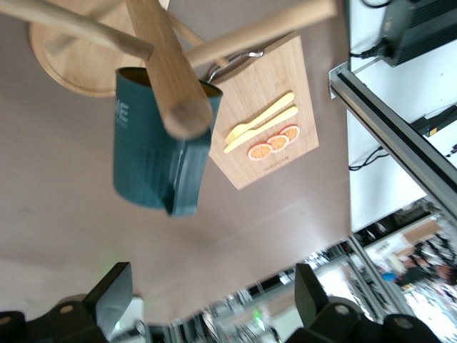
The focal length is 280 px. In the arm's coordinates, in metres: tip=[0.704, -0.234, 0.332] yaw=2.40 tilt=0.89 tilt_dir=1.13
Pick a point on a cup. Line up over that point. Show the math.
Cup: at (158, 168)
Spot straight below the gripper: (187, 204)
Gap right in the picture ≈ -0.012 m
Gap up in the picture ≈ 0.019 m
Picture right, in the arm's axes = (cos(yaw), sin(yaw)) = (cos(2.40), sin(2.40)) = (-0.737, 0.675)
Picture up, in the arm's axes = (-sin(yaw), cos(yaw)) = (-0.675, -0.737)
Move = gap right * picture right + gap up * picture up = -0.012 * (-0.737, 0.675) + 0.019 * (-0.675, -0.737) = (-0.004, -0.022) m
Target = tip + move = (0.704, -0.234) + (-0.004, -0.022) = (0.700, -0.256) m
Length of the move = sqrt((-0.004)^2 + (-0.022)^2) = 0.022 m
Lined up before moving (within 0.02 m)? 0.022 >= 0.02, so no
